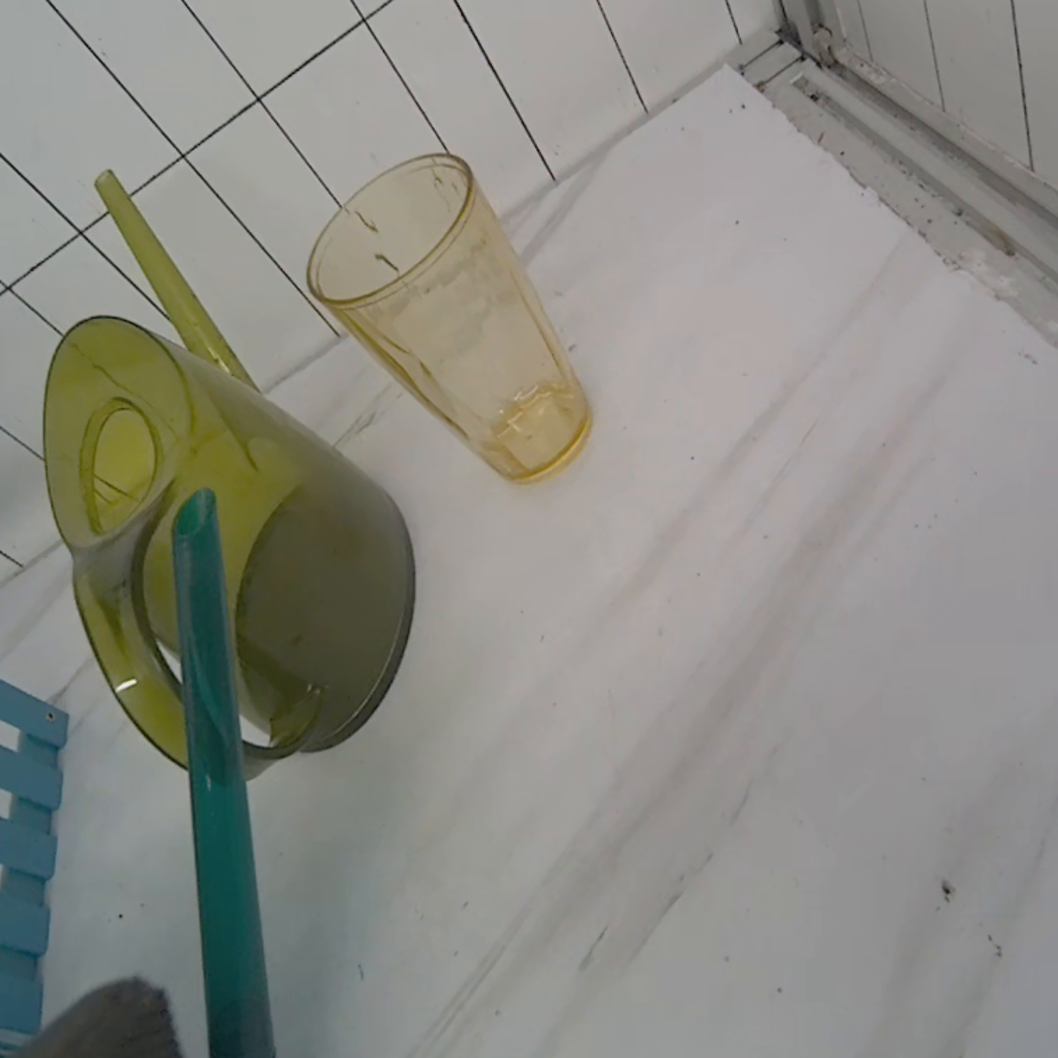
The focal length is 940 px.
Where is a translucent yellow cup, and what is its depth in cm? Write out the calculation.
Position in the image: (421, 280)
Edges: (390, 368), (532, 284)
Size in the image = sqrt((532 - 390)^2 + (368 - 284)^2) = 165 px
True size ≈ 7.0 cm
Distance from the camera = focal length * true size / size in the image = 940 * 7.0 / 165 = 39.9 cm
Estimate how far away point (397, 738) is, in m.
0.43
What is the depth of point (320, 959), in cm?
38.2
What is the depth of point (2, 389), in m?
0.61
